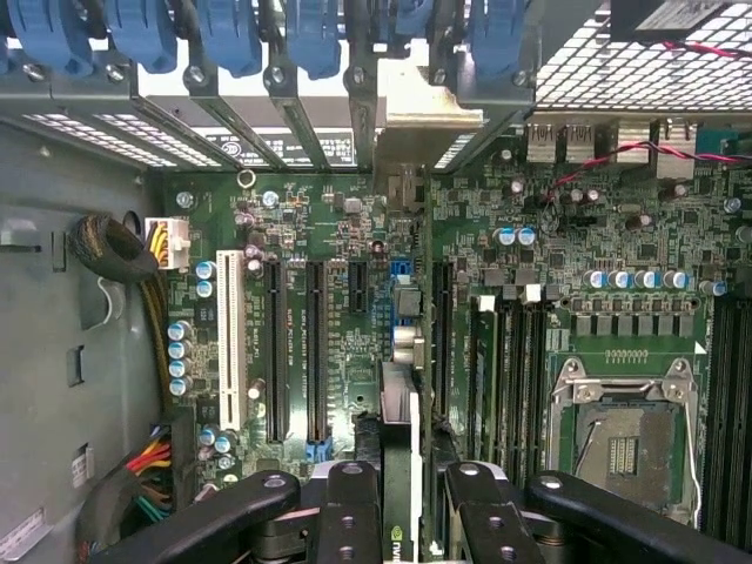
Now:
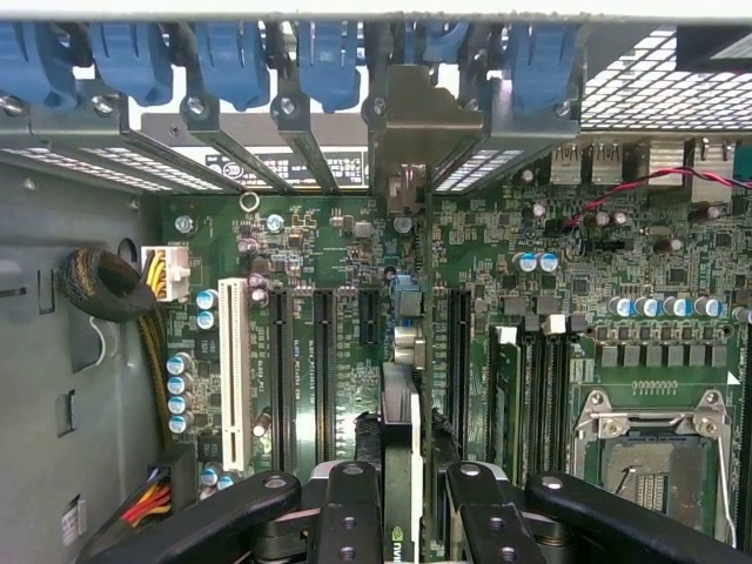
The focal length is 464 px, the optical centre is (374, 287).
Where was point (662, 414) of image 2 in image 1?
[633, 381]
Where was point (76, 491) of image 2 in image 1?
[85, 439]
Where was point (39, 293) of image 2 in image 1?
[52, 252]
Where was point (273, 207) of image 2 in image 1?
[268, 184]
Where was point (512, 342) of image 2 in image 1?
[491, 309]
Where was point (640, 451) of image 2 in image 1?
[613, 416]
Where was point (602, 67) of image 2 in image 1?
[560, 45]
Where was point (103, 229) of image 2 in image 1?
[111, 200]
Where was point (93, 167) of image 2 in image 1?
[103, 137]
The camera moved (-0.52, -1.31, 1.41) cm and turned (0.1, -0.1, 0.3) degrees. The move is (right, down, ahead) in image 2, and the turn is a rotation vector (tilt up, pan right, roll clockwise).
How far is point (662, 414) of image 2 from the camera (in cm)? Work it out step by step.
Same point in image 1: (633, 381)
Lens distortion: small
Without the rotation = (633, 381) rotated by (-0.1, 0.1, -0.3) degrees = (635, 381)
Disparity in y = 381 - 414 = -33 px
Pixels from centre = 381 - 287 = 94 px
Depth = (focal length * move down - pixels from centre * move ahead) / disparity = (464 * (-1.31) - 94 * 1.41) / (-33) = (-607.84 - 132.54) / (-33) = -740.38 / (-33) = 22.4 cm
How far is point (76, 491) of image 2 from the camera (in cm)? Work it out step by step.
Same point in image 1: (85, 439)
Lens distortion: small
Without the rotation = (85, 439) rotated by (-0.1, 0.1, -0.3) degrees = (87, 441)
Disparity in y = 441 - 491 = -50 px
Pixels from centre = 441 - 287 = 154 px
Depth = (focal length * move down - pixels from centre * move ahead) / disparity = (464 * (-1.31) - 154 * 1.41) / (-50) = (-607.84 - 217.14) / (-50) = -824.98 / (-50) = 16.5 cm
